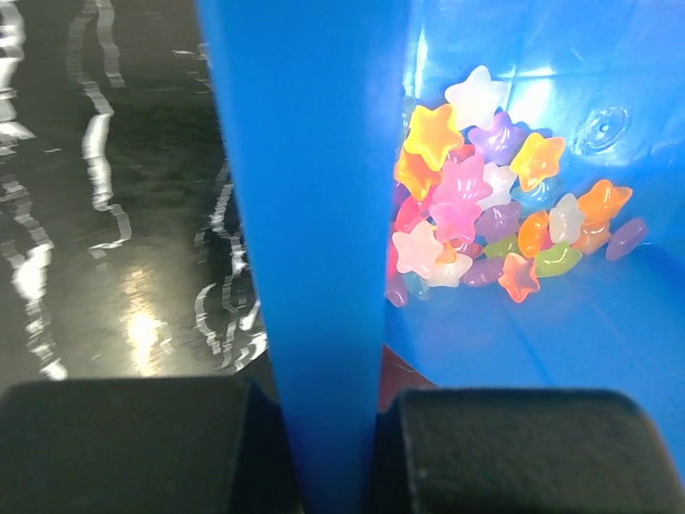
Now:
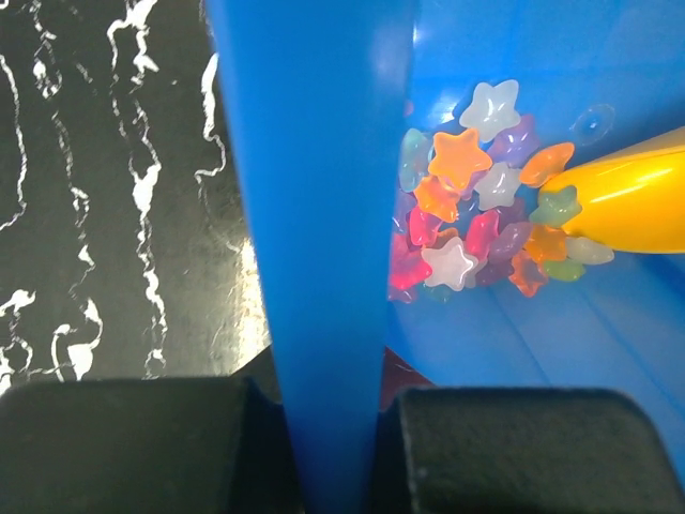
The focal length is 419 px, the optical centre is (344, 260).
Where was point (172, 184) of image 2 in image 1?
[68, 263]
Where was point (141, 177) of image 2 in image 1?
[26, 259]
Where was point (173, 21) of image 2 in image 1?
[44, 82]
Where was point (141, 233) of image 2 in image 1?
[35, 323]
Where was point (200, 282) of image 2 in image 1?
[116, 363]
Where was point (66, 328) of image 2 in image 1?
out of view
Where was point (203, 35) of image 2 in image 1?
[84, 97]
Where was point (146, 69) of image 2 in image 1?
[15, 136]
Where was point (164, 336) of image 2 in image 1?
hidden
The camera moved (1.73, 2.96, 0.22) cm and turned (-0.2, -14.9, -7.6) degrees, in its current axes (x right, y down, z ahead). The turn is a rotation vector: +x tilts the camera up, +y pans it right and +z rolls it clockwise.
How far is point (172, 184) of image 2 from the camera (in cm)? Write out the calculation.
Same point in image 1: (68, 263)
Lens distortion: small
Corrected for the turn = (68, 263) rotated by (0.2, 14.9, 7.6) degrees = (206, 236)
Disparity in y = 236 − 184 = 52 px
Pixels from centre = 236 − 260 = -24 px
Depth = (focal length × move down − pixels from centre × move ahead) / disparity = (419 × 2.96 − (-24) × 0.22) / 52 = (1240.24 − (-5.28)) / 52 = 1245.52 / 52 = 24.0 cm
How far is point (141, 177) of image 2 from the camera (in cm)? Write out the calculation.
Same point in image 1: (26, 259)
Lens distortion: small
Corrected for the turn = (26, 259) rotated by (0.2, 14.9, 7.6) degrees = (174, 228)
Disparity in y = 228 − 177 = 51 px
Pixels from centre = 228 − 260 = -32 px
Depth = (focal length × move down − pixels from centre × move ahead) / disparity = (419 × 2.96 − (-32) × 0.22) / 51 = (1240.24 − (-7.04)) / 51 = 1247.28 / 51 = 24.5 cm
